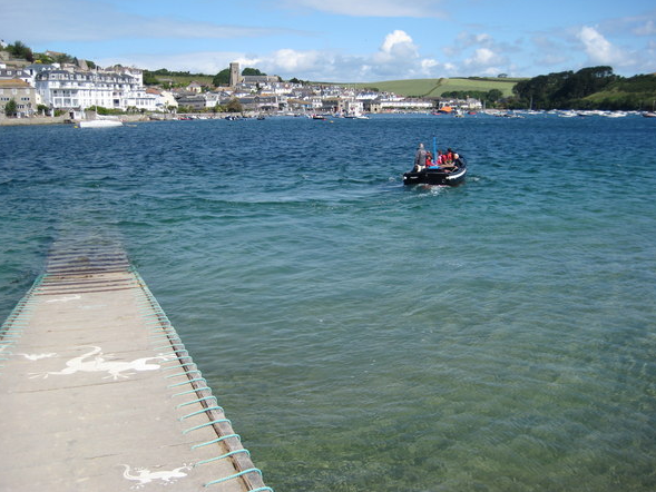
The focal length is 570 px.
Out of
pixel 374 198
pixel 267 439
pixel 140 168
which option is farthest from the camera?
pixel 140 168

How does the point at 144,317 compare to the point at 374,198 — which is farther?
the point at 374,198

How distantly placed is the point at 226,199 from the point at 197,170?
52.1ft

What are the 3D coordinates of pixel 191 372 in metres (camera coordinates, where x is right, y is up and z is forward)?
(-1.91, -1.76, 7.91)

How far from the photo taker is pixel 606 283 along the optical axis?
14.3 m

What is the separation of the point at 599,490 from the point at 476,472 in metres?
1.44

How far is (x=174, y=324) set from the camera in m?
11.8

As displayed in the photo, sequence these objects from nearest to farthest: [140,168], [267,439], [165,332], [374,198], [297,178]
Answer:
[267,439] < [165,332] < [374,198] < [297,178] < [140,168]

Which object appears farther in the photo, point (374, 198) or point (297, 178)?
point (297, 178)

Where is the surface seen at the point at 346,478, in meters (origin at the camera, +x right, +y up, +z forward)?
(0.23, -2.85, 6.96)

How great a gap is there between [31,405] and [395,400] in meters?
5.03

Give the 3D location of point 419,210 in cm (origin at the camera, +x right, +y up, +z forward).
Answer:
(419, 161, 2594)

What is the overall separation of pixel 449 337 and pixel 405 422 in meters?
3.23

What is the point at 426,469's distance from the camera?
714 cm

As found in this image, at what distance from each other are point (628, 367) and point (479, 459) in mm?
4054

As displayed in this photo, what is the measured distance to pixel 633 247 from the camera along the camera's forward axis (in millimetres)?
18272

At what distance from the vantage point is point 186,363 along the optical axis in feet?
27.3

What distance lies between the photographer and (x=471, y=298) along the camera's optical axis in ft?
43.3

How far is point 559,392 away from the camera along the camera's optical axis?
895 cm

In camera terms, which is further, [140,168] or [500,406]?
[140,168]

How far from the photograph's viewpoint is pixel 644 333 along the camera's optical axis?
1115 cm

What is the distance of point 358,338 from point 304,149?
57.3 metres

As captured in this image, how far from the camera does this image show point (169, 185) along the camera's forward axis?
3592 centimetres
